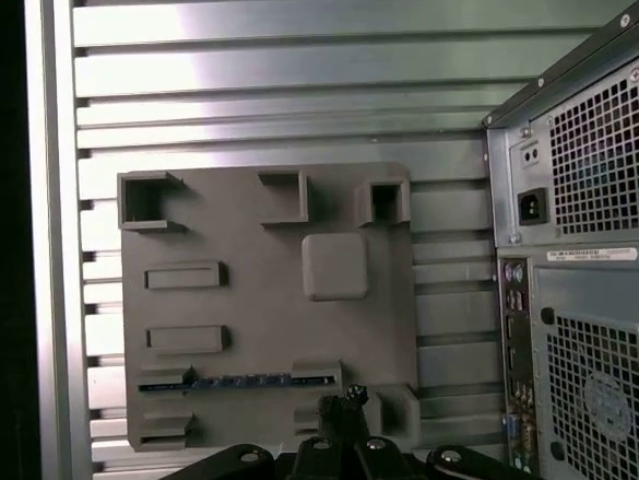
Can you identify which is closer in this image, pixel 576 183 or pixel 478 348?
pixel 576 183

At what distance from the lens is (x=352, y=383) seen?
0.32 meters

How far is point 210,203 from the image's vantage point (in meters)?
0.32

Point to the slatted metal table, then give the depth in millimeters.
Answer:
(294, 108), 337 millimeters

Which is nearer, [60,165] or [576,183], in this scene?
[576,183]

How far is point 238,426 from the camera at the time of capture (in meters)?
0.32

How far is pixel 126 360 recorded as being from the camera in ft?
1.04

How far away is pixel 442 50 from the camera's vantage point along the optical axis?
34.4 centimetres

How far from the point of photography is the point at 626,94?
0.21m

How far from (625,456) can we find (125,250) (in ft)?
1.07

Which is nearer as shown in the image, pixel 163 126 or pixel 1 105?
pixel 163 126

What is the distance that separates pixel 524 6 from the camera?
349 mm

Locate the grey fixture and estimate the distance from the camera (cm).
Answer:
[260,304], 32.2 cm

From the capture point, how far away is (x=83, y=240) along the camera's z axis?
32.5cm

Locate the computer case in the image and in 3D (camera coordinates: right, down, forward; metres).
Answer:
(577, 304), at (0.140, 0.035, 0.235)

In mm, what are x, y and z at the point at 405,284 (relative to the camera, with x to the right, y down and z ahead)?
(65, 34, 329)

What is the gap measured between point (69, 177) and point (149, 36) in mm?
126

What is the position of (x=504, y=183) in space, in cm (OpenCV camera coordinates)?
(14.0, -4.3, 32.9)

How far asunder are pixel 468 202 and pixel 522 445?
7.04 inches

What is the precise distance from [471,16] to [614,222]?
0.21m
